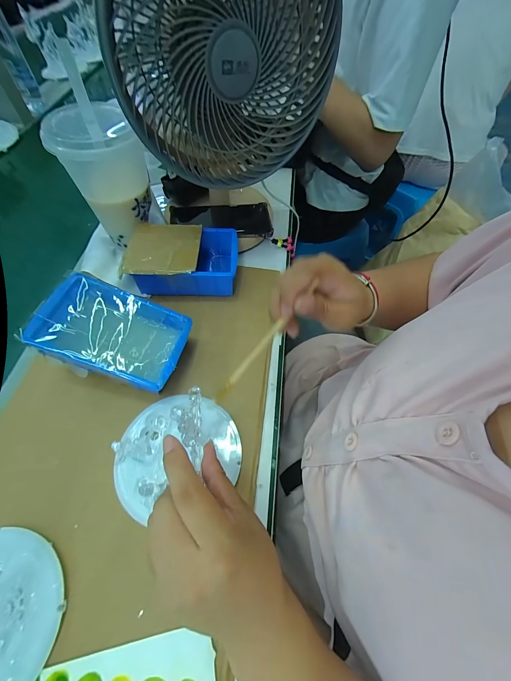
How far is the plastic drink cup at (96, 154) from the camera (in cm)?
37.1
